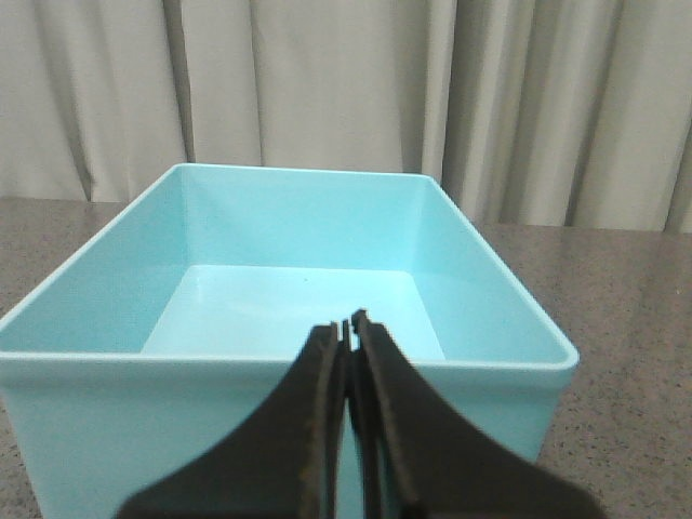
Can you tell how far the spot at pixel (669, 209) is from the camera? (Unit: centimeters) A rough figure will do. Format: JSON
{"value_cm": 71}

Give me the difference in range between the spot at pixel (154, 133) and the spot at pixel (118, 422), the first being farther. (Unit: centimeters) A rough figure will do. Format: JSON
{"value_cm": 44}

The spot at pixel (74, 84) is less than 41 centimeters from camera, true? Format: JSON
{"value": false}

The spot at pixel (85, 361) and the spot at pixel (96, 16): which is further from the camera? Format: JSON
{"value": "spot at pixel (96, 16)"}

